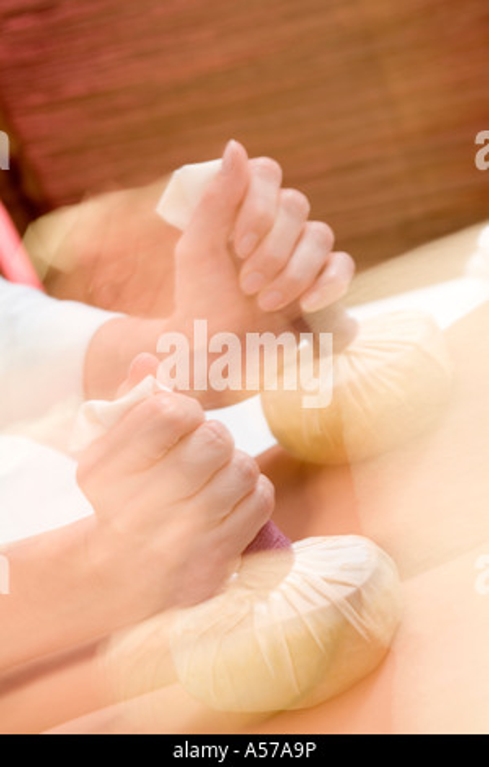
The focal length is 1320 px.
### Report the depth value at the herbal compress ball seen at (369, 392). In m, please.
About 0.650m.

